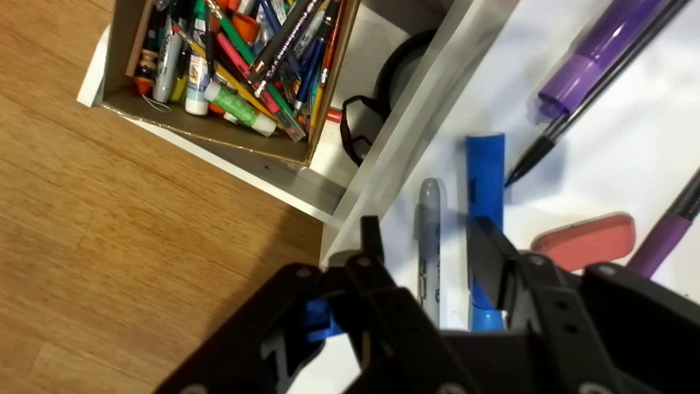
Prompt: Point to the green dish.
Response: No green dish in this image

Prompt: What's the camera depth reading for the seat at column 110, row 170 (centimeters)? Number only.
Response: No seat in view

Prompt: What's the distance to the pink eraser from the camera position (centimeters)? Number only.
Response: 21.1

